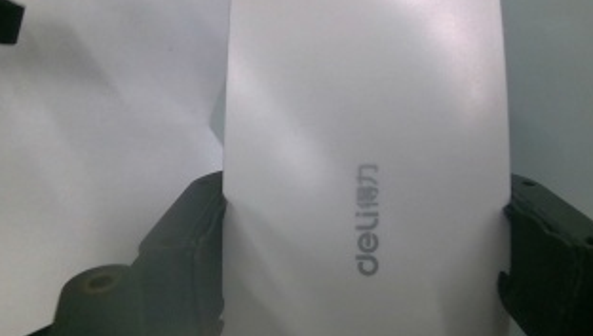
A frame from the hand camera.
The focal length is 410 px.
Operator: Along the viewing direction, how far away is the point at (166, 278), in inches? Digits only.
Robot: 2.8
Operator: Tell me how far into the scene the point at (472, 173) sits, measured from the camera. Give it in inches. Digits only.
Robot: 3.2
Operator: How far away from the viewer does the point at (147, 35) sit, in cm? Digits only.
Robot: 34.3
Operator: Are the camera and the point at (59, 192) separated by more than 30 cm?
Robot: Nope.
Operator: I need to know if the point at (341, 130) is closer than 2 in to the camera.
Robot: Nope.
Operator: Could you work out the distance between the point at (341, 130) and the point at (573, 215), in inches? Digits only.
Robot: 1.9
